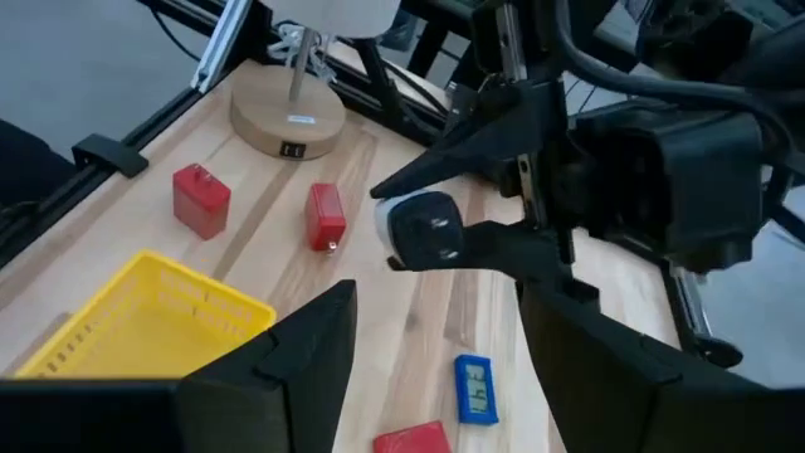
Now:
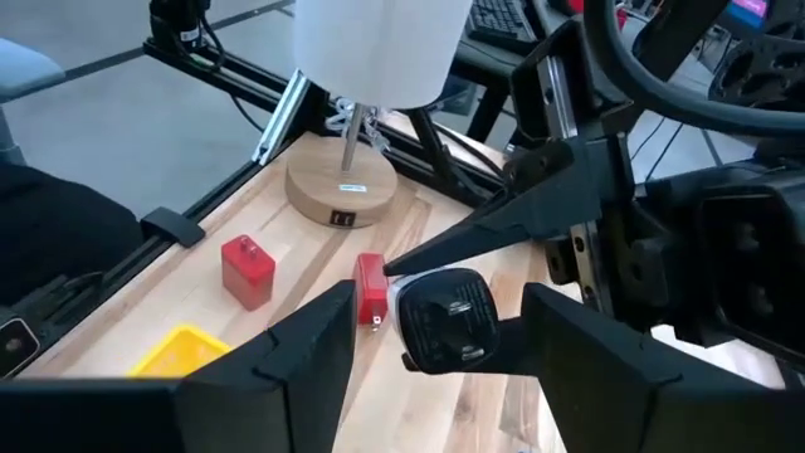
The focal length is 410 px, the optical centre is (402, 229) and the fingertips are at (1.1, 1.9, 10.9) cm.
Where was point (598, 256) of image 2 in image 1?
[537, 176]
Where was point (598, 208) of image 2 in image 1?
[540, 139]
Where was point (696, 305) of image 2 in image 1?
[603, 212]
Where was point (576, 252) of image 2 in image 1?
[521, 172]
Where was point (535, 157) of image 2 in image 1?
[491, 96]
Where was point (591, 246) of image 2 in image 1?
[533, 168]
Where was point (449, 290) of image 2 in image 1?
[430, 209]
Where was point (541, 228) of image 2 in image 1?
[496, 156]
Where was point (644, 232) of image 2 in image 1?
[572, 157]
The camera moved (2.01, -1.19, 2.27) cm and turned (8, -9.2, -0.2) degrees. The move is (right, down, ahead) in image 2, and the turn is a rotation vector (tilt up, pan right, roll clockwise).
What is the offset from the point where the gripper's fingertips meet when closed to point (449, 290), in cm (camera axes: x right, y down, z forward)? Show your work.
Match in image 1: (430, 209)
Lens distortion: small
Corrected for the turn = (430, 209) rotated by (-8, 9.2, 0.2) degrees = (498, 267)
Shift in x = 498 − 449 = 49 px
Pixels from centre = 498 − 402 = 96 px
Depth = (focal length × move right − pixels from centre × move ahead) ÷ shift = (410 × 2.01 − 96 × 2.27) ÷ 49 = (824.1 − 217.92) ÷ 49 = 606.18 ÷ 49 = 12.4 cm
Right of the camera = (x − centre x) × depth ÷ focal length = (449 − 402) × 12.4 ÷ 410 = 1.4 cm
Down from the camera = (y − centre y) × depth ÷ focal length = (290 − 229) × 12.4 ÷ 410 = 1.8 cm
Offset = (right, down, depth) − fingertips = (1.4, 1.8, 12.4) − (1.1, 1.9, 10.9) = (0.3, -0.1, 1.5) cm
Would the fingertips close on that exact spot? maybe
